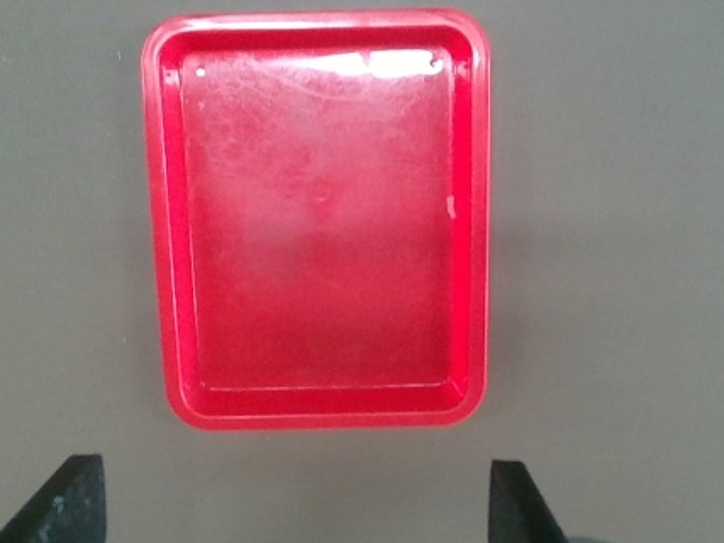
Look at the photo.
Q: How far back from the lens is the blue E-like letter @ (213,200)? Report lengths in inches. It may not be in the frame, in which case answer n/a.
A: n/a
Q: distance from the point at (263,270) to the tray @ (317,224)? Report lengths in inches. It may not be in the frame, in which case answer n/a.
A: About 2.4 in.
